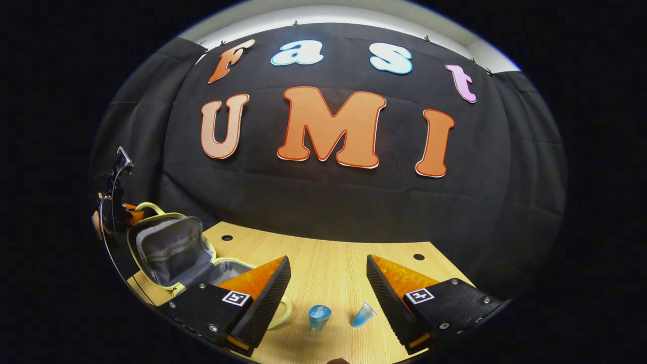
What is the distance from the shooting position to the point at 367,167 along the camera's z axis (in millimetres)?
572

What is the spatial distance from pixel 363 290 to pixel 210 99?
3.633ft

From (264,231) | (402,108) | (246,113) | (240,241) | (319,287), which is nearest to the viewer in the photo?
(319,287)

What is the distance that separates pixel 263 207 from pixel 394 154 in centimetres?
59.2

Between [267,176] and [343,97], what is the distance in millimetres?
450

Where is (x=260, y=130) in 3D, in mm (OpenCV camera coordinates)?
(-255, -250, 556)

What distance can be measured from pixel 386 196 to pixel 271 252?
529 millimetres

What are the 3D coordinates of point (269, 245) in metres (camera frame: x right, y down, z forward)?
(-0.245, 0.286, 0.628)

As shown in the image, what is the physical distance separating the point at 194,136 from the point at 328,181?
28.67 inches

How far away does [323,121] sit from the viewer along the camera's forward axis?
530mm

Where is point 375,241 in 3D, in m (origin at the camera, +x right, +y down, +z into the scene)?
(0.232, 0.286, 0.689)

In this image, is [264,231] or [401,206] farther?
[264,231]

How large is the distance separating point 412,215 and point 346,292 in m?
0.453

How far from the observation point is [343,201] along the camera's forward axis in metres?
0.630

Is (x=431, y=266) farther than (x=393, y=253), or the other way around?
(x=393, y=253)

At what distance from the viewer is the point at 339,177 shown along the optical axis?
596mm

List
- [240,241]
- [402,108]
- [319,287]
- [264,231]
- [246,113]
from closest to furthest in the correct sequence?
[319,287]
[402,108]
[246,113]
[240,241]
[264,231]

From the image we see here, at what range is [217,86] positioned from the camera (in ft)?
1.663

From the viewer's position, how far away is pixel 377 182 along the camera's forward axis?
1.939 feet

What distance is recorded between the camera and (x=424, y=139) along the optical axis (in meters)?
0.517

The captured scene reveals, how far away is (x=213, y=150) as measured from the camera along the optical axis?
0.593m

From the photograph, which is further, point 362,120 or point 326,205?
point 326,205

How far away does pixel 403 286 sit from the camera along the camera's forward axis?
0.263 ft
